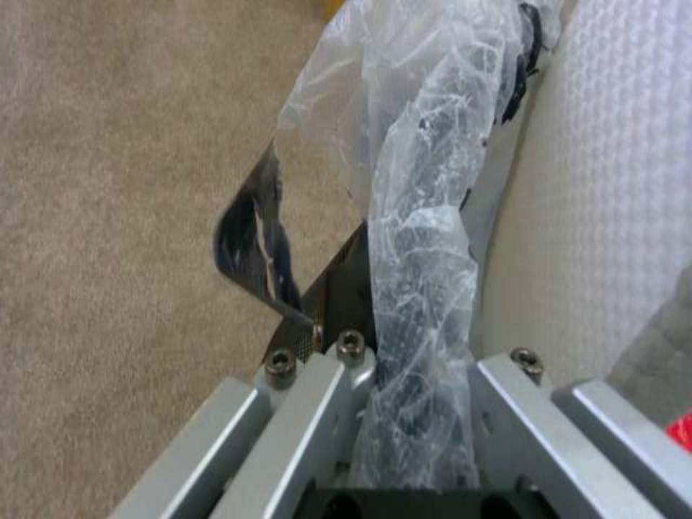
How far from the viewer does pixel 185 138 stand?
0.515 metres

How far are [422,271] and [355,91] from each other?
0.214 ft

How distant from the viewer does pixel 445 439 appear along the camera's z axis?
93mm

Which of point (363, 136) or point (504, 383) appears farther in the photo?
point (363, 136)

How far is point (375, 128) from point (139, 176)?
442mm

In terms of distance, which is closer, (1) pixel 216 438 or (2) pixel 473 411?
(1) pixel 216 438

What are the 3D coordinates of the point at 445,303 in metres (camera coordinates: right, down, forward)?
(0.028, 0.009, 0.099)

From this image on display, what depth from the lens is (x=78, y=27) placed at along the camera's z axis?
516mm

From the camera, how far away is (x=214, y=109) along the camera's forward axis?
55.6 centimetres

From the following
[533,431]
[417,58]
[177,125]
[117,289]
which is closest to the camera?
[533,431]

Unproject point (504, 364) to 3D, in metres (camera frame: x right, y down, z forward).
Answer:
(0.041, 0.020, 0.090)

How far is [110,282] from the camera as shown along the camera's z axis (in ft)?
1.313

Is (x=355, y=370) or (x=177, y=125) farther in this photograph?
(x=177, y=125)

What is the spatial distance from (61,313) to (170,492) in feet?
1.345

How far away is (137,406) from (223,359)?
9.4 cm

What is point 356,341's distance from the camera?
106 millimetres

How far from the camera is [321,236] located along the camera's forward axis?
617mm

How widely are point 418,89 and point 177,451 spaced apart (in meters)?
0.106

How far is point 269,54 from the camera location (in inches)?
25.94

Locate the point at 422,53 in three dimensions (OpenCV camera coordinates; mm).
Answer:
(27, -54, 121)

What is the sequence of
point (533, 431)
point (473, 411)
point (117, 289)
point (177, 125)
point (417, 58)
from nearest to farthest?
point (533, 431) → point (473, 411) → point (417, 58) → point (117, 289) → point (177, 125)

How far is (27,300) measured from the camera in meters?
0.363
